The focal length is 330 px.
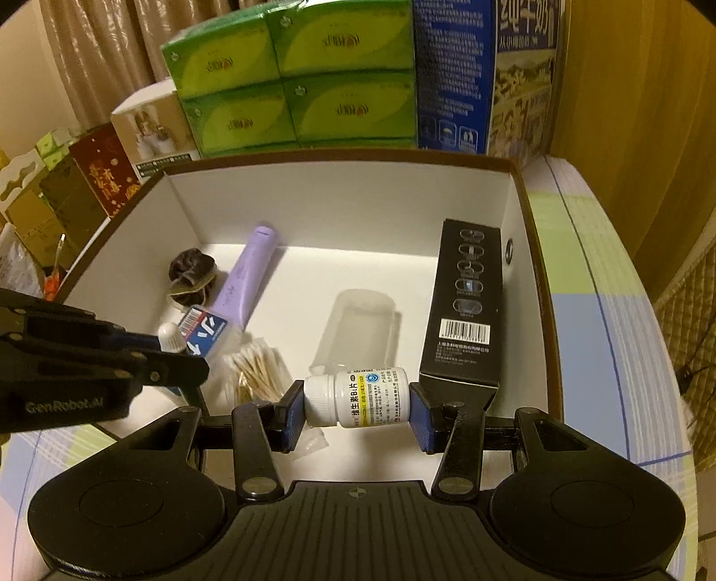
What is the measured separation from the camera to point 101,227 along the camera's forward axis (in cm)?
44.4

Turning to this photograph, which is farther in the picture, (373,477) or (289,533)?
(373,477)

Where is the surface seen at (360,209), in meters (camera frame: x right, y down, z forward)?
(0.002, -0.088, 0.287)

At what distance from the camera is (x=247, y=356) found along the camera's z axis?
24.9 centimetres

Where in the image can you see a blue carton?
[452,72]

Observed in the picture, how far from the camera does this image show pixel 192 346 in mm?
247

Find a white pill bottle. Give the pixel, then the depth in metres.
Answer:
(358, 397), 0.127 metres

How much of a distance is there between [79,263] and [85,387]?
200 millimetres

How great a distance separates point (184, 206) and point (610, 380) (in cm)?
45.8

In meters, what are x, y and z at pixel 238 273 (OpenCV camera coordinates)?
(-0.114, -0.035, 0.305)

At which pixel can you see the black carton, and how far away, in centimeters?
(463, 304), 18.7 centimeters

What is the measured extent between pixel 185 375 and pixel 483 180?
0.794ft

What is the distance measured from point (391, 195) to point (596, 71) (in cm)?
40.3

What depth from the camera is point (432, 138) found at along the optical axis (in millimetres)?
338

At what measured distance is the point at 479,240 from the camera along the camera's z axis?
0.22 m

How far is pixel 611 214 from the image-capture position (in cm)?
48.9

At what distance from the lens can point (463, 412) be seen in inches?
3.54

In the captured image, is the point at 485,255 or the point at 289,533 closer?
the point at 289,533

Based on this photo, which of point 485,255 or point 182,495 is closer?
point 182,495

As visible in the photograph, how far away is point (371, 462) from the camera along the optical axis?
8.40 inches
